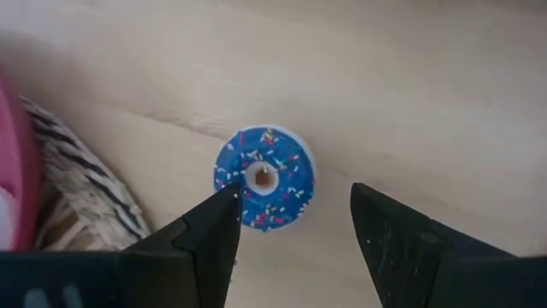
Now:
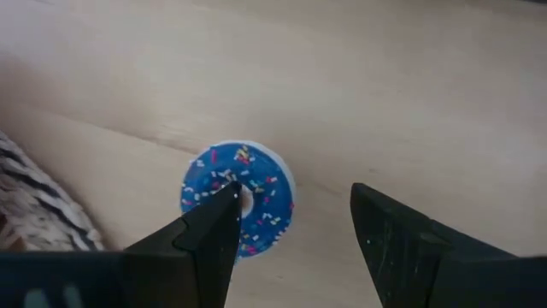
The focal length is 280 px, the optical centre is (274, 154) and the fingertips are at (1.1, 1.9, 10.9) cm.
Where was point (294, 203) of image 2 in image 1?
[315, 179]
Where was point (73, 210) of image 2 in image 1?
[118, 188]
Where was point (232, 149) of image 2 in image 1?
[259, 132]
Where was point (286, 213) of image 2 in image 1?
[309, 187]
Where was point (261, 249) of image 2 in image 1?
[287, 220]
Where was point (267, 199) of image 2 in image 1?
[291, 175]
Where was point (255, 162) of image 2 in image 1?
[279, 142]
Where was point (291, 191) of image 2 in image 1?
[312, 168]
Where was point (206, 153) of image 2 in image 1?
[235, 137]
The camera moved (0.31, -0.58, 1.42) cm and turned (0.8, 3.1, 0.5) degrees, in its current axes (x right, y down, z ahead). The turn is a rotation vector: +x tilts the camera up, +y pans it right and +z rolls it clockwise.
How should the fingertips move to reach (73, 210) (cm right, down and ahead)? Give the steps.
Match in image 1: (118, 188)
Lens distortion: small
Corrected for the turn = (118, 188) rotated by (-0.8, -3.1, -0.5) degrees = (98, 195)
Disparity in x = 98 - 73 = 25 px
Pixels from centre = 98 - 274 = -176 px
Depth = (focal length × move right - pixels from centre × move ahead) / disparity = (280 × 0.31 - (-176) × 1.42) / 25 = (86.8 - (-249.92)) / 25 = 336.72 / 25 = 13.5 cm
Right of the camera = (x - centre x) × depth / focal length = (73 - 274) × 13.5 / 280 = -9.7 cm
Down from the camera = (y - centre y) × depth / focal length = (210 - 154) × 13.5 / 280 = 2.7 cm
Offset = (right, down, depth) - fingertips = (-9.7, 2.7, 13.5) - (1.1, 1.9, 10.9) = (-10.8, 0.8, 2.6) cm
Is that point where the fingertips would close? no
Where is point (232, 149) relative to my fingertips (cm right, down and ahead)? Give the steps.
Match in image 1: (259, 132)
Lens distortion: small, but the shift is too small to rely on once the turn is undone
Depth ≈ 11.3 cm
Right of the camera = (x - centre x) × depth / focal length = (232 - 274) × 11.3 / 280 = -1.7 cm
Down from the camera = (y - centre y) × depth / focal length = (149 - 154) × 11.3 / 280 = -0.2 cm
Offset = (right, down, depth) - fingertips = (-1.7, -0.2, 11.3) - (1.1, 1.9, 10.9) = (-2.8, -2.1, 0.4) cm
Is that point where the fingertips would close? maybe
